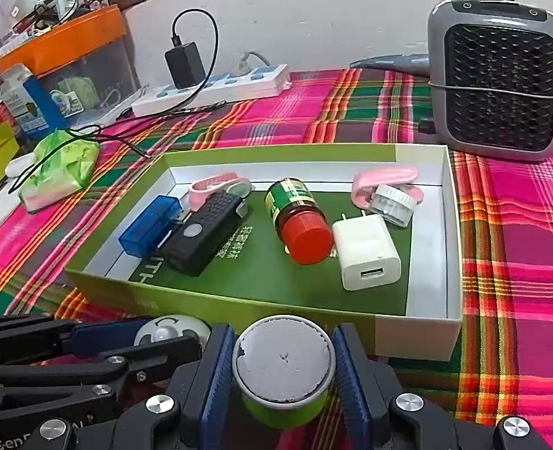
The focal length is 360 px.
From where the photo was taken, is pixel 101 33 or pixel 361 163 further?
pixel 101 33

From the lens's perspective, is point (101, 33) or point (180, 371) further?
point (101, 33)

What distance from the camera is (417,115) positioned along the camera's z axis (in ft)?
1.143

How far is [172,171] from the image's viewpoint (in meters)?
0.323

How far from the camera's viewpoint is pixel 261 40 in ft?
2.087

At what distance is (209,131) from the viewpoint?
1.342ft

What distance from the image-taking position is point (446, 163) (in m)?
0.223

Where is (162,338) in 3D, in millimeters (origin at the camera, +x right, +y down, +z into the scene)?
(-58, 57, 172)

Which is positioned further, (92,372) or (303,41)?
(303,41)

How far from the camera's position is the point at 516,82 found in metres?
0.212

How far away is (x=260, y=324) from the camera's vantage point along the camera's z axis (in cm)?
11.8

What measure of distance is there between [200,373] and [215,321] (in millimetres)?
96

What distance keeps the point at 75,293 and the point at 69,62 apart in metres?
0.533

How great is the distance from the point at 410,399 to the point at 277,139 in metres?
0.309

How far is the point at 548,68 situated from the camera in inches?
7.59

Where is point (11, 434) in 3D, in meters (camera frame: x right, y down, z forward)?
(-0.079, 0.060, 0.072)

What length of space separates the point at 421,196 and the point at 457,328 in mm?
122
